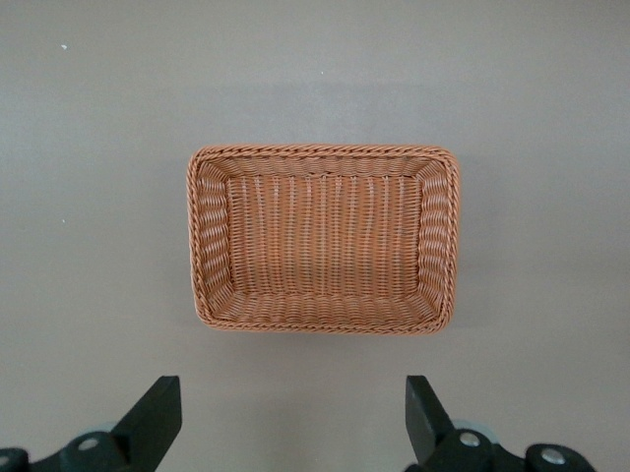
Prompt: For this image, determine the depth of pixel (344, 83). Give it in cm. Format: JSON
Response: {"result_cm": 51.7}

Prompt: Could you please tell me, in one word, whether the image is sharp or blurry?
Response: Sharp

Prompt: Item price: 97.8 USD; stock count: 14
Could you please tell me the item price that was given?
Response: 97.8 USD

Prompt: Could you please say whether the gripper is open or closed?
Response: The gripper is open.

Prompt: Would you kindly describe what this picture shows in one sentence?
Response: An empty, rectangular woven basket in an orange-brown colour sits on a plain grey surface, with two black gripper fingers visible at the bottom of the picture.

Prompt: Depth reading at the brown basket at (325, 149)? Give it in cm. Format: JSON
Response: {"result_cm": 47.4}

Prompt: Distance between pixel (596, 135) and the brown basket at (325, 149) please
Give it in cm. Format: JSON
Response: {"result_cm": 37.1}

